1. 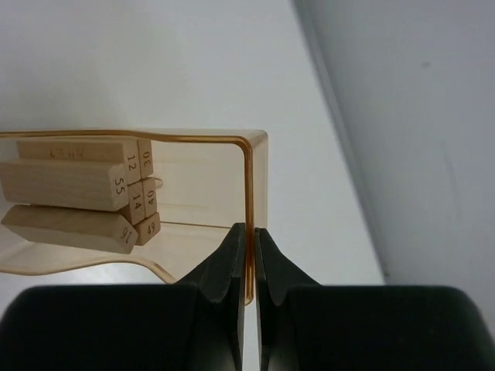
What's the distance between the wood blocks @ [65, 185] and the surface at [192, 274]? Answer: approx. 13.5 centimetres
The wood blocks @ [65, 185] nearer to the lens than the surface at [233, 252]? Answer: no
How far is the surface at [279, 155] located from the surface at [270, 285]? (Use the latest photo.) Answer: approx. 37.1 centimetres
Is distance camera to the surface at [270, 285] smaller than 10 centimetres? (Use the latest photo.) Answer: yes
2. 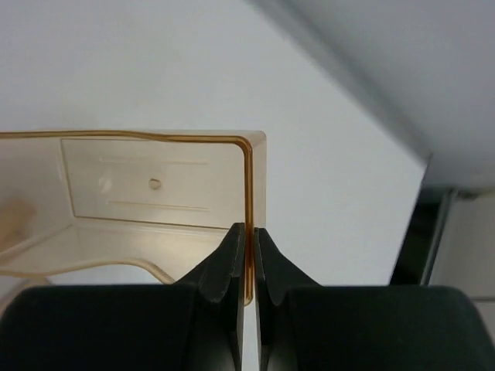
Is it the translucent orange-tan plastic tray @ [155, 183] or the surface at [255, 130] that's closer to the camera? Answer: the translucent orange-tan plastic tray @ [155, 183]
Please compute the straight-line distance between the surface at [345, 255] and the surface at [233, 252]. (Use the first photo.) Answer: approx. 51.5 centimetres
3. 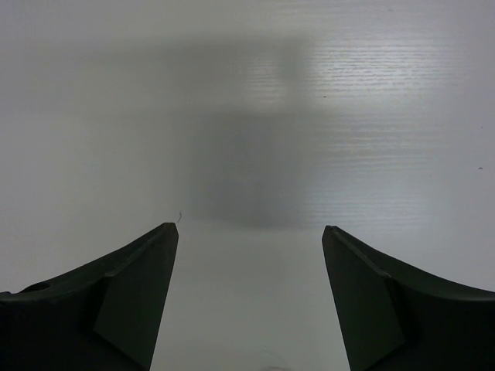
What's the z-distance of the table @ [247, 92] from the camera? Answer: approx. 23.3 centimetres
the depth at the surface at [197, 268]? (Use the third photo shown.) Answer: approx. 29.7 centimetres
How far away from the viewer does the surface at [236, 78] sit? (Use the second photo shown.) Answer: approx. 44.0 centimetres
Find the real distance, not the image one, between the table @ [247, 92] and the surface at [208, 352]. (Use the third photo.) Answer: approx. 28.0 centimetres
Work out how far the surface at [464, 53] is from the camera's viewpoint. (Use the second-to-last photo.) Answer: approx. 47.0 centimetres
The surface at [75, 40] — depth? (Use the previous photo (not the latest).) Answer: approx. 34.6 centimetres
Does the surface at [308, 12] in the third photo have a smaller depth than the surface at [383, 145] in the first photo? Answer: yes
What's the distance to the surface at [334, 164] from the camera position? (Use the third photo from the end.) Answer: approx. 54.0 centimetres
